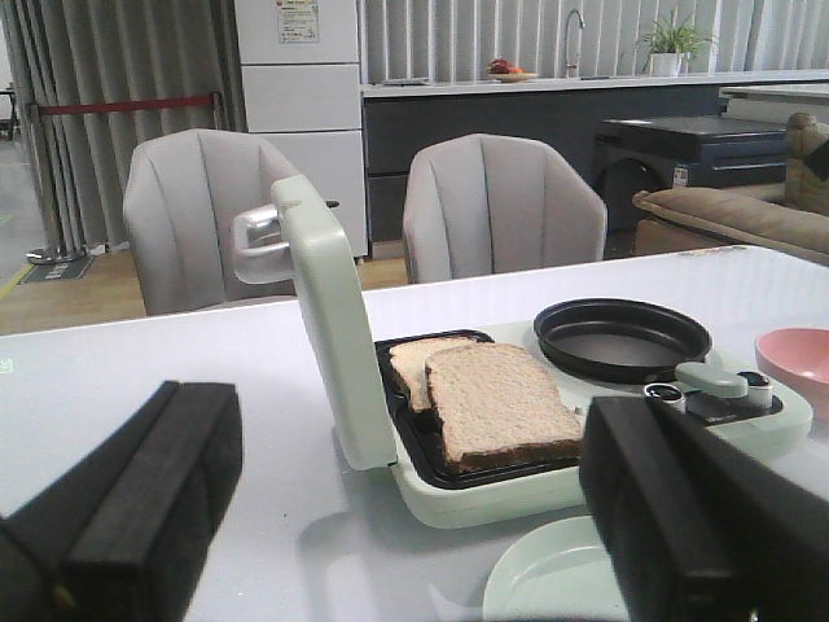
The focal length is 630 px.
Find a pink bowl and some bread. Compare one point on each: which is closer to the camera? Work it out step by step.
Pink bowl: at (793, 355), depth ≈ 66.9 cm
Bread: at (501, 414), depth ≈ 48.1 cm
Comparison: 48.1 < 66.9
Answer: bread
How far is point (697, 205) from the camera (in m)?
1.804
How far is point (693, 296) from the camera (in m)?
0.925
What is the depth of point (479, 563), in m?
0.448
